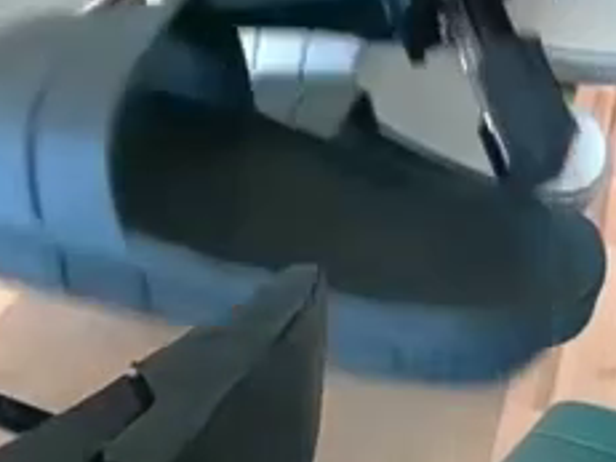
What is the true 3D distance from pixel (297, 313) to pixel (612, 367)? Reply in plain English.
The distance from pixel (297, 313) to pixel (612, 367) is 46.1 centimeters.

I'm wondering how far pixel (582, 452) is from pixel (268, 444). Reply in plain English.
A straight line from pixel (268, 444) to pixel (582, 452) would be 36.6 centimeters long.

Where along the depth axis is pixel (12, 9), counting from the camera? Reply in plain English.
The z-distance from the camera to pixel (12, 9) is 199.4 centimeters.

